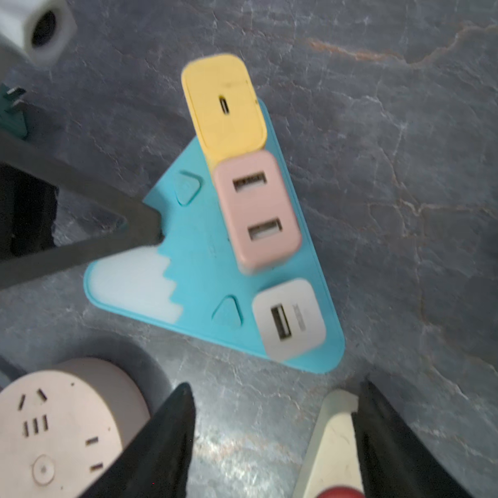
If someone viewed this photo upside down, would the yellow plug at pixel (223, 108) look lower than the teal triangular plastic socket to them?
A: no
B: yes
B
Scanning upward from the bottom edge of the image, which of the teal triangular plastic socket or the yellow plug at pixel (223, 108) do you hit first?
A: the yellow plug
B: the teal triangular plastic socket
B
